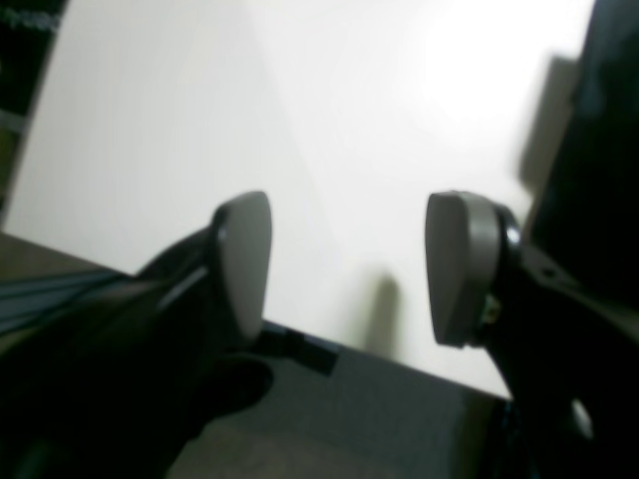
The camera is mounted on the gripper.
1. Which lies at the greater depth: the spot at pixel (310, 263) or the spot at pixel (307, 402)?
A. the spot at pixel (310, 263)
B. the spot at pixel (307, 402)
B.
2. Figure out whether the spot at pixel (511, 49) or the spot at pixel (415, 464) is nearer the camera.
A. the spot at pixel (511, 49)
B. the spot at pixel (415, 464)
A.
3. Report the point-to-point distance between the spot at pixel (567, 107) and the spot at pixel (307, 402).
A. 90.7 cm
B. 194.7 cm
A.
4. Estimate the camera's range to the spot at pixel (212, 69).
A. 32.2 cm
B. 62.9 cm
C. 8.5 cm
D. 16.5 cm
D.
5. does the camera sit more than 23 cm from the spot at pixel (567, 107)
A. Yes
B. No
B.
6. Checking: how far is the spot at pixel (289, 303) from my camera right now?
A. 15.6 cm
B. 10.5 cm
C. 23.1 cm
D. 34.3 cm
A.
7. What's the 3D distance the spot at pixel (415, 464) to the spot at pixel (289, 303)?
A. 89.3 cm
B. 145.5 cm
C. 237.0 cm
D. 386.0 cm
A.
